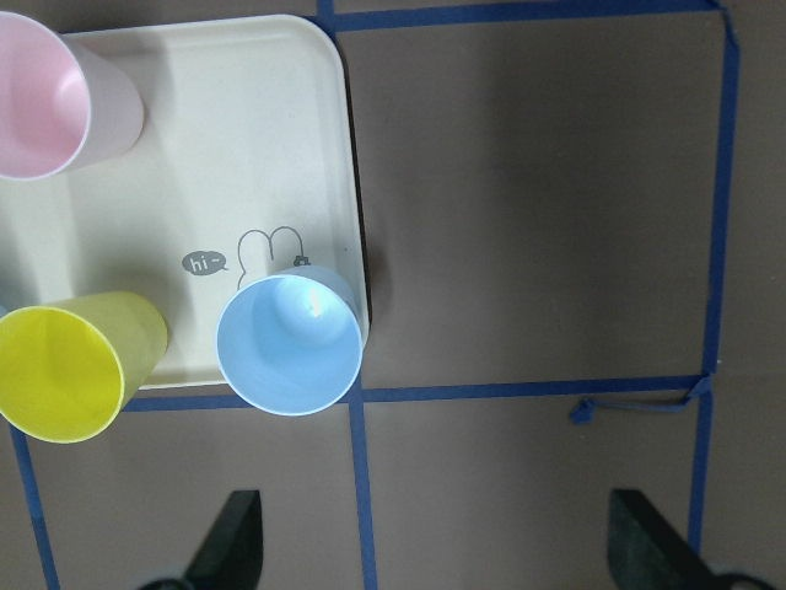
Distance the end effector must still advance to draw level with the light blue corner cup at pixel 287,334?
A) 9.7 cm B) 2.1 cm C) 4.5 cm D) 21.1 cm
D)
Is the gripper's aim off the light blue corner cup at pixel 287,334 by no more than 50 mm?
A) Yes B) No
B)
